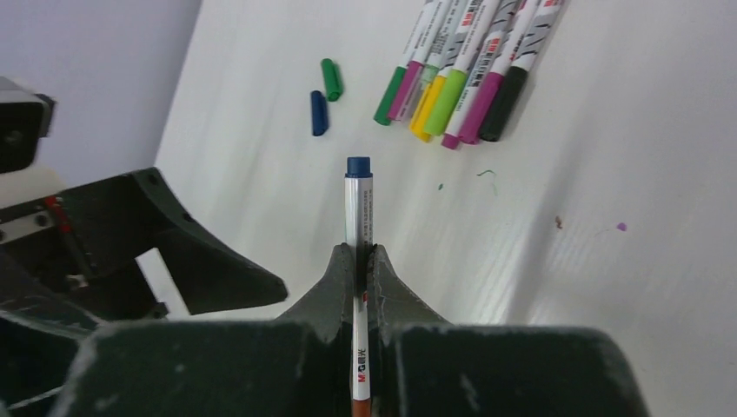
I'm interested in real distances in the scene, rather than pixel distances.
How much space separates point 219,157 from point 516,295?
1.278ft

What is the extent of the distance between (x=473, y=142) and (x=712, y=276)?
12.3 cm

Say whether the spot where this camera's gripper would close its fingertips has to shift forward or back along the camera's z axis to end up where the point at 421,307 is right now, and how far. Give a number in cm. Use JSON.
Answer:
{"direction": "back", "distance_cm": 6.4}

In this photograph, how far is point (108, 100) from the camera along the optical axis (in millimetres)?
606

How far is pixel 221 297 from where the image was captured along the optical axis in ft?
0.768

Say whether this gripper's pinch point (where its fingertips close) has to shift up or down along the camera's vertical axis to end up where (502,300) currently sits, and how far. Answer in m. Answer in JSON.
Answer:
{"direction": "down", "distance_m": 0.031}

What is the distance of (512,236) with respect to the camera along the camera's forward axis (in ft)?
0.652

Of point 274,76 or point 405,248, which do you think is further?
point 274,76

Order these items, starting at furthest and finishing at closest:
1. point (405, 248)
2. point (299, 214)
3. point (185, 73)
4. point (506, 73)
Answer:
point (185, 73), point (299, 214), point (405, 248), point (506, 73)

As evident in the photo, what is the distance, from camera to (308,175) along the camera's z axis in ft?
1.092

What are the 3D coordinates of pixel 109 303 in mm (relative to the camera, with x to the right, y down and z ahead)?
(-145, 53, 210)

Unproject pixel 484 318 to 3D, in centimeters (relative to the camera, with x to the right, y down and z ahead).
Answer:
(6.3, 5.8, 20.2)

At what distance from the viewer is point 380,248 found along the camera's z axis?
5.42 inches

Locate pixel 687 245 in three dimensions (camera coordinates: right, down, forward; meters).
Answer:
(0.129, 0.014, 0.149)

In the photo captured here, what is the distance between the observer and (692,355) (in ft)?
0.470

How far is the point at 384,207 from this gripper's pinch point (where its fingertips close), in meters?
0.117

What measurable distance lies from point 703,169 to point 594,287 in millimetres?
64

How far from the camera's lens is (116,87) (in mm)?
607

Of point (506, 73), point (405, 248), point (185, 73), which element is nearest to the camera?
point (506, 73)

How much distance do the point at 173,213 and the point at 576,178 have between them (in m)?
0.227

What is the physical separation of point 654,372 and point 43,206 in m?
0.291

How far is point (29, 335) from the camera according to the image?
0.493 ft

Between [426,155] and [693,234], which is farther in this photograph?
[426,155]

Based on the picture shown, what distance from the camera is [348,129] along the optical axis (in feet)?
0.999

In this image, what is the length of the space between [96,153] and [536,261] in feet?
2.295

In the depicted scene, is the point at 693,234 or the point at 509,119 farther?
the point at 509,119

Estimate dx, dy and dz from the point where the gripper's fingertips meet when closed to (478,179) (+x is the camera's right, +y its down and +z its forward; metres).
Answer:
(0.066, -0.035, 0.069)
